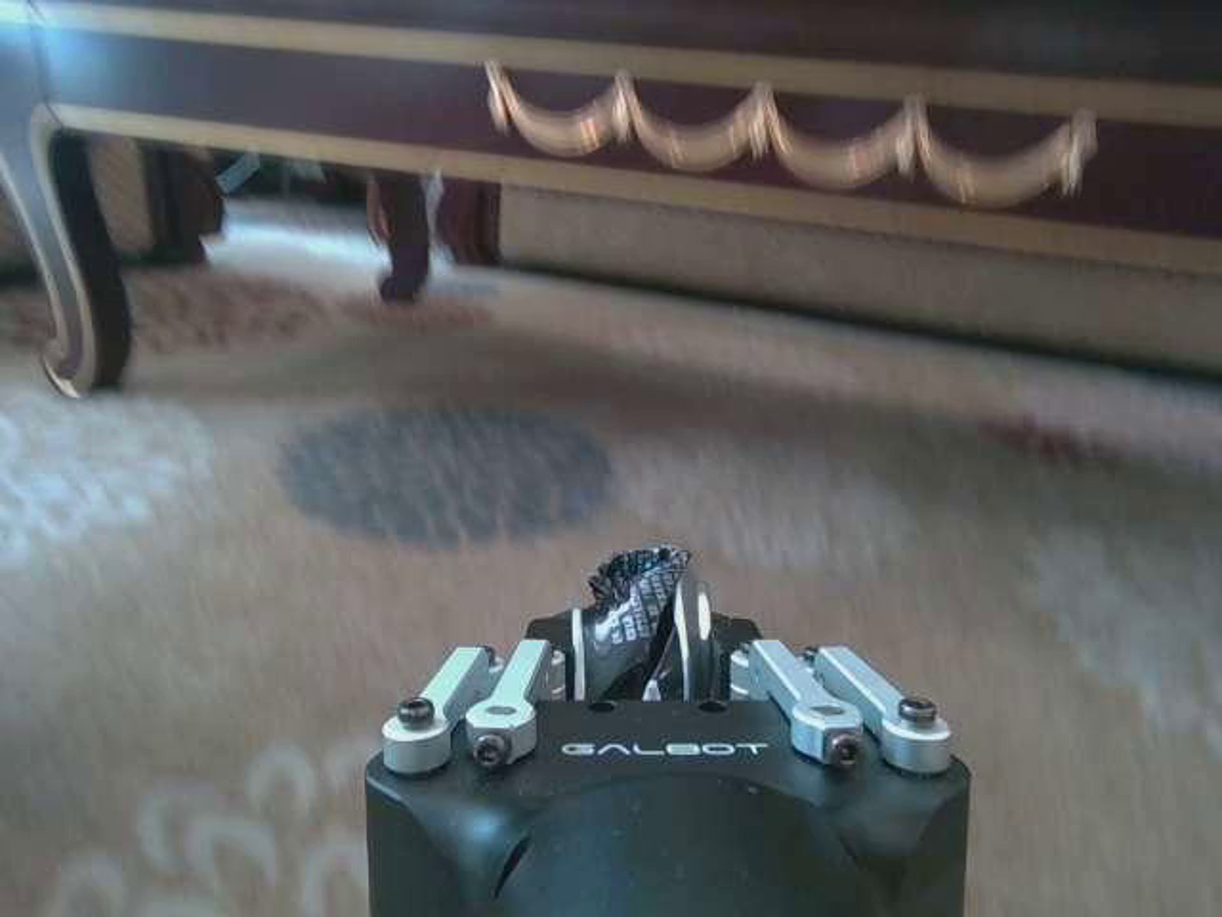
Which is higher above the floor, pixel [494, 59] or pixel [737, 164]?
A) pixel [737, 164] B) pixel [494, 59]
B)

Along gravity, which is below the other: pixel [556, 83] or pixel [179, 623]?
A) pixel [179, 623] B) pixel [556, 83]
A)

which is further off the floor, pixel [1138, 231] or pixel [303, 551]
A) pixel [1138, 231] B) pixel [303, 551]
A)

